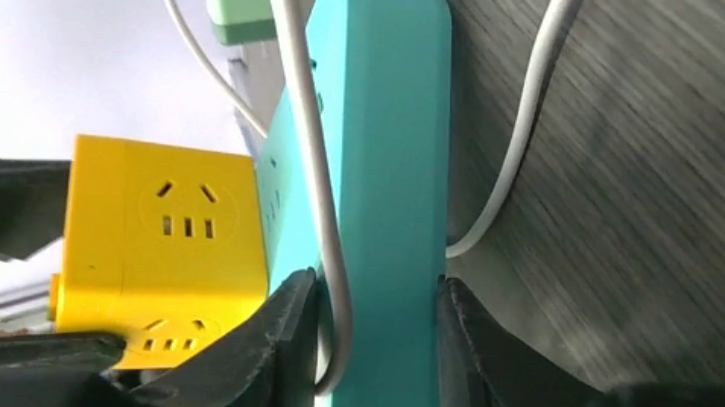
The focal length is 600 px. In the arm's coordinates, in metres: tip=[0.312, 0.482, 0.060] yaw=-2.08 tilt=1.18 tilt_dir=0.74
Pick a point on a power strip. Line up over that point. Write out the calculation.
Power strip: pixel (376, 227)
Spot straight below the gripper: (520, 244)
Error right in the picture ≈ 0.001 m
Error up in the picture ≈ 0.018 m
Picture right, in the arm's axes = (cos(yaw), sin(yaw)) = (cos(-2.08), sin(-2.08)) = (-0.487, -0.873)
Picture up, in the arm's axes = (-sin(yaw), cos(yaw)) = (0.873, -0.487)
Move = error right * picture right + error up * picture up = 0.001 * (-0.487, -0.873) + 0.018 * (0.873, -0.487) = (0.015, -0.010) m
Target = tip + move = (0.312, 0.482) + (0.015, -0.010) = (0.327, 0.472) m
Distance to move = sqrt(0.015^2 + (-0.010)^2) = 0.018 m
Lined up before the move (within 0.02 m)? 0.018 < 0.02, so yes
